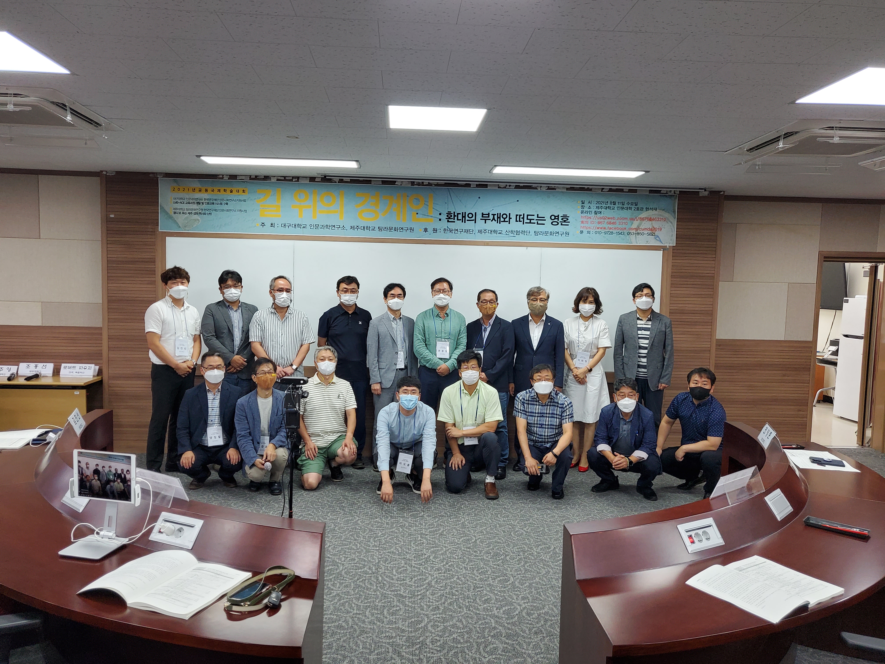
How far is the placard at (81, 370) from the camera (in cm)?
618.3
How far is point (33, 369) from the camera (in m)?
6.192
